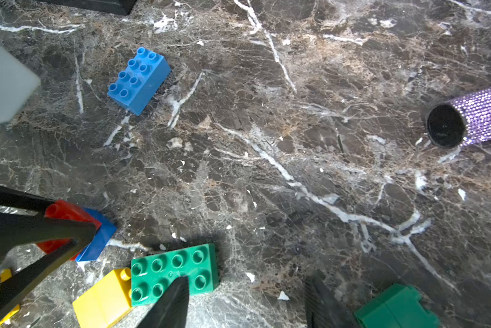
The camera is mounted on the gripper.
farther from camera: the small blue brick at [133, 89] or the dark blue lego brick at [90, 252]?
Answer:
The small blue brick
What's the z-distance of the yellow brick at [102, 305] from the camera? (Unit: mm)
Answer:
163 millimetres
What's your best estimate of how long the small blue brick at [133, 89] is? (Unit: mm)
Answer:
65 millimetres
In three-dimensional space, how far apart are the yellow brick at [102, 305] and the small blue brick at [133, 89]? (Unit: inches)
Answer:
7.3 inches
